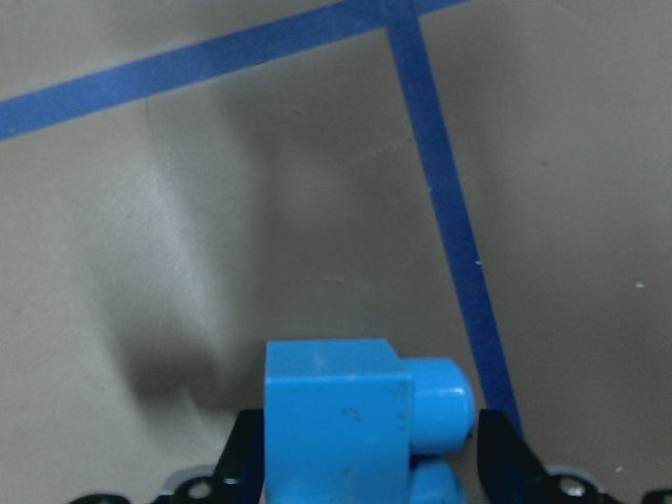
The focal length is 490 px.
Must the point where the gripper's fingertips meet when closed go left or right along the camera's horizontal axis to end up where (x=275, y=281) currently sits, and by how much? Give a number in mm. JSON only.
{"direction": "left", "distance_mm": 32}

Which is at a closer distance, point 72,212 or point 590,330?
point 72,212

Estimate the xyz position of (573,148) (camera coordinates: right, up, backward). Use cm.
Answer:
(7.4, 3.3, -15.3)

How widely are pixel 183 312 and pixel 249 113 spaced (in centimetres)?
6.2

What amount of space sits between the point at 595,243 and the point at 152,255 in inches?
5.48

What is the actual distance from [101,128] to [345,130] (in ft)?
0.228

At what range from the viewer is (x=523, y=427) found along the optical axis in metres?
0.165

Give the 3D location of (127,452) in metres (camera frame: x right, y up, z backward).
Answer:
(-0.066, -0.062, -0.151)

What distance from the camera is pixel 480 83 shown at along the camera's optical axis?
5.78 inches

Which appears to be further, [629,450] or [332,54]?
[629,450]

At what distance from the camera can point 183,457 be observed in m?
0.153

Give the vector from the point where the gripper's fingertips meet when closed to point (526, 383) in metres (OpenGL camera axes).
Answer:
(0.050, 0.014, -0.002)

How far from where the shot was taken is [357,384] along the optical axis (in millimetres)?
121

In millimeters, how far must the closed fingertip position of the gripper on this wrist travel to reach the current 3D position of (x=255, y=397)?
41

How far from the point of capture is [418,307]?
155 millimetres

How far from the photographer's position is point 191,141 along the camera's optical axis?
14.0 centimetres

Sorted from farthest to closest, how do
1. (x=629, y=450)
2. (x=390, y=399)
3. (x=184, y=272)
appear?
(x=629, y=450) → (x=184, y=272) → (x=390, y=399)

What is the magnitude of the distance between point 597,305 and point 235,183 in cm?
12.3

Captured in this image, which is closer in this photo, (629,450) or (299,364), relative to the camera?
(299,364)

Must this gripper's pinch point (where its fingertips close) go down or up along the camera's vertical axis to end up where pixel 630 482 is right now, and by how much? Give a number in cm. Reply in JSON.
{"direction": "down", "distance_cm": 2.4}

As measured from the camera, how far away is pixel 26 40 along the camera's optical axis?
13.2 cm

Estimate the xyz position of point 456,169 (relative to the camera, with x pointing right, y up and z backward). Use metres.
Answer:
(0.036, 0.026, -0.149)

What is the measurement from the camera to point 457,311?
0.156 meters

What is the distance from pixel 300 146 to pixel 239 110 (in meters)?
0.020

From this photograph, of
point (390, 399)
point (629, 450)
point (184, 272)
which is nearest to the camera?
point (390, 399)

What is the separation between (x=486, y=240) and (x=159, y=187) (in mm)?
101

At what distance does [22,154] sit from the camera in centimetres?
13.6
